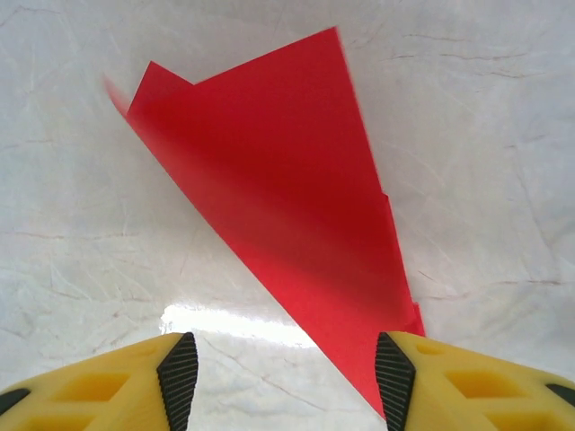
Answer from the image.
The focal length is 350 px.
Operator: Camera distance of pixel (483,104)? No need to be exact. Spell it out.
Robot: twelve centimetres
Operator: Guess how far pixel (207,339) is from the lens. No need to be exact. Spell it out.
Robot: fourteen centimetres
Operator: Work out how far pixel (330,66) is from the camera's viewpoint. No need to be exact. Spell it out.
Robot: twelve centimetres
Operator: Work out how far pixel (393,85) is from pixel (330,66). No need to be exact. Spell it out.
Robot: two centimetres
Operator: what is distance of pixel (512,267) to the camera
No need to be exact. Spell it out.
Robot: fourteen centimetres
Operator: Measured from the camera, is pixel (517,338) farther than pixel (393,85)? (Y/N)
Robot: Y
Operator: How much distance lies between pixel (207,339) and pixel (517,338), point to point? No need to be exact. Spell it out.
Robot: thirteen centimetres
